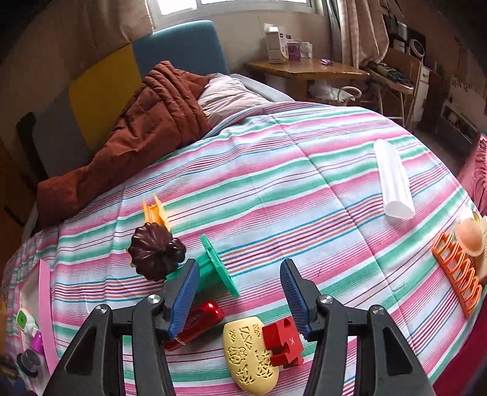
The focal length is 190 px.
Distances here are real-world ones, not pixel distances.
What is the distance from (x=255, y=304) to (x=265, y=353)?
5.3 cm

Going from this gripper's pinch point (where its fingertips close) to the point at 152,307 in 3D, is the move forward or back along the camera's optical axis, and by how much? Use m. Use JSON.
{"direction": "back", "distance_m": 0.063}

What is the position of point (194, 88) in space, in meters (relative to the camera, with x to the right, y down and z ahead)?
(-0.129, -0.355, 0.441)

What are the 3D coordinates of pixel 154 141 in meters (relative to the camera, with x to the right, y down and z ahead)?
(-0.164, -0.137, 0.314)

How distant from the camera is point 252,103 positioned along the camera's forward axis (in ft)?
1.30

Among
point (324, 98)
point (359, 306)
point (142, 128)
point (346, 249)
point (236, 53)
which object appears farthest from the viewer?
point (236, 53)

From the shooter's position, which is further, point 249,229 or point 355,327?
point 249,229

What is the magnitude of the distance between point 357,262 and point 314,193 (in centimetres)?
10.5

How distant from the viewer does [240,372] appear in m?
0.10

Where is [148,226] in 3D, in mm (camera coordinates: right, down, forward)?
(-96, 14, 180)

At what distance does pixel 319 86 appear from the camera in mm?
672

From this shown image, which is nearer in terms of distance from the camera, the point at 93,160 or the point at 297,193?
the point at 297,193

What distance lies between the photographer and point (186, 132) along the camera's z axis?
0.35 meters

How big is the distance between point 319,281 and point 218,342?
0.11m

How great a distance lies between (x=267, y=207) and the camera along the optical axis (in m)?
0.23

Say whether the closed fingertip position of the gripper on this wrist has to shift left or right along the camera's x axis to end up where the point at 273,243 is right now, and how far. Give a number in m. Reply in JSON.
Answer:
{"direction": "right", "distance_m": 0.036}

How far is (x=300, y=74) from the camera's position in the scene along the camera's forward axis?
0.55 metres

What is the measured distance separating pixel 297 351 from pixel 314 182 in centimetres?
20.9

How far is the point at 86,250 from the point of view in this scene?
0.772 ft

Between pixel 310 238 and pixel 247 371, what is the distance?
5.88 inches

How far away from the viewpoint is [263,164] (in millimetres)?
278

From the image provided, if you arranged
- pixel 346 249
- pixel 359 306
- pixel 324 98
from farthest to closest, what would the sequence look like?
1. pixel 324 98
2. pixel 346 249
3. pixel 359 306

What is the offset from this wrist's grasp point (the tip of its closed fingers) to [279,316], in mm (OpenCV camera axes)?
(37, 61, 24)

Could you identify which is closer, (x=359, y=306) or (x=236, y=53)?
(x=359, y=306)

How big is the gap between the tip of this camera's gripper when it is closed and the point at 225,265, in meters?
0.07

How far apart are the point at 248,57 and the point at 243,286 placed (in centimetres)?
119.4

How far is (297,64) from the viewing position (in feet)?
2.20
